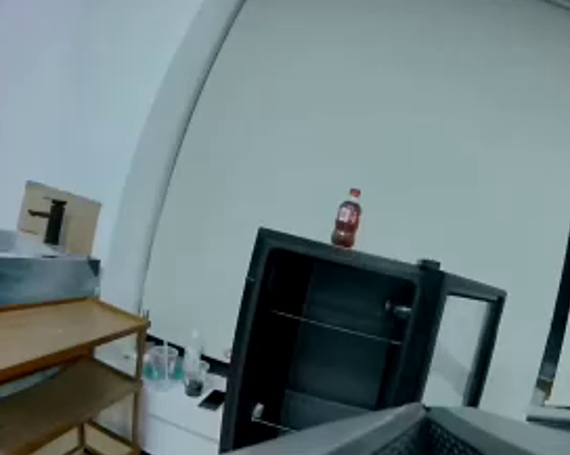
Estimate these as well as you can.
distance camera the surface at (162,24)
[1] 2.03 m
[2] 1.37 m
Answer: [2]
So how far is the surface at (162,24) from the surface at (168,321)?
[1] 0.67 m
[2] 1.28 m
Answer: [2]
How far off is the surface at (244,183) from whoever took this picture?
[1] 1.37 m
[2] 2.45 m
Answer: [1]
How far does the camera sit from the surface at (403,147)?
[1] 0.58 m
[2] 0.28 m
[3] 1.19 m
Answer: [3]
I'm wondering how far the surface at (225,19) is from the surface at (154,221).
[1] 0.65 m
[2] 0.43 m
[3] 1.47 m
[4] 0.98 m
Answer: [4]
